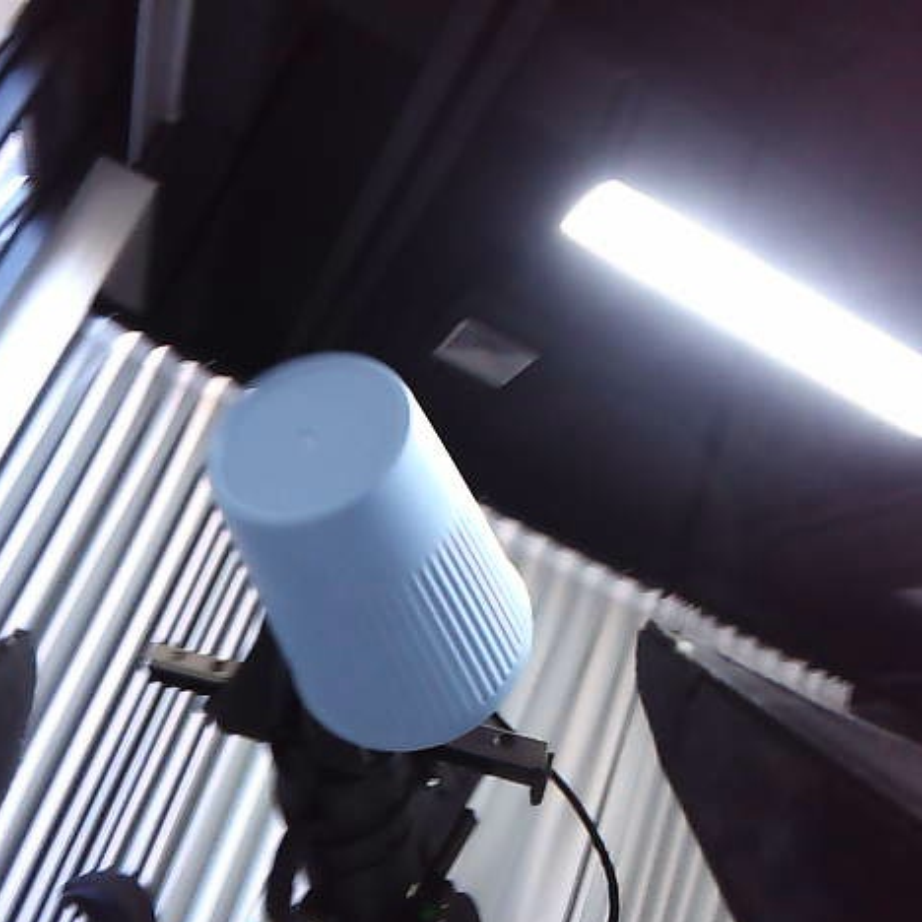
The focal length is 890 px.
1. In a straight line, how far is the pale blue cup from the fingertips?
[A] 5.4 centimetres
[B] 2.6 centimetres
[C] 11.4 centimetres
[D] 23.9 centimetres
C
